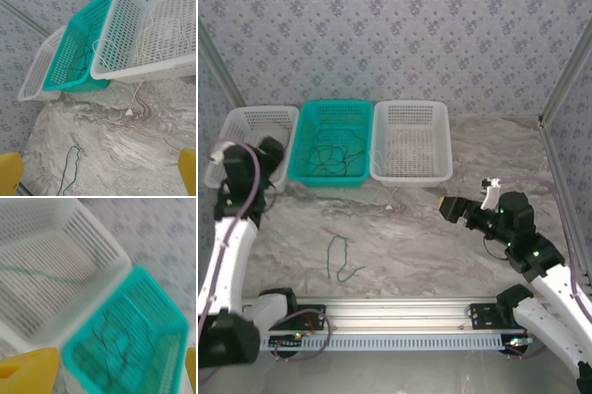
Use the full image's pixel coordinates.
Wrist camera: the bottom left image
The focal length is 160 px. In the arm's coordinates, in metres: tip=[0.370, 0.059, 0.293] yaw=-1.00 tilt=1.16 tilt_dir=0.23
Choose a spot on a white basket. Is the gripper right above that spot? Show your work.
White basket: at (81, 234)
Going straight down, the gripper lands at: (24, 386)
Offset right in the picture: about 0.020 m
Offset up in the picture: about 0.383 m
Picture right, in the arm's axes = (cos(yaw), sin(yaw)) = (cos(-1.00), sin(-1.00)) = (0.540, -0.841)
Picture up, in the arm's axes = (-sin(yaw), cos(yaw)) = (0.841, 0.540)
Move = offset right * picture right + offset up * picture up = 0.020 * (0.540, -0.841) + 0.383 * (0.841, 0.540) = (0.333, 0.190) m
Target = tip + move = (0.370, 0.059) + (0.333, 0.190) = (0.703, 0.249) m
Distance to move = sqrt(0.333^2 + 0.190^2) = 0.383 m
Lined up (within 0.02 m)? 0.383 >= 0.02, so no
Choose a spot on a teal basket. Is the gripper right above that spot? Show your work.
Teal basket: at (162, 298)
Going straight down, the gripper lands at: (24, 386)
Offset right in the picture: about 0.299 m
Offset up in the picture: about 0.254 m
Picture right, in the arm's axes = (cos(yaw), sin(yaw)) = (cos(-1.00), sin(-1.00)) = (0.540, -0.841)
Picture up, in the arm's axes = (-sin(yaw), cos(yaw)) = (0.841, 0.540)
Move = offset right * picture right + offset up * picture up = 0.299 * (0.540, -0.841) + 0.254 * (0.841, 0.540) = (0.375, -0.114) m
Target = tip + move = (0.370, 0.059) + (0.375, -0.114) = (0.745, -0.055) m
Distance to move = sqrt(0.375^2 + (-0.114)^2) = 0.392 m
Lined up (within 0.02 m)? 0.392 >= 0.02, so no
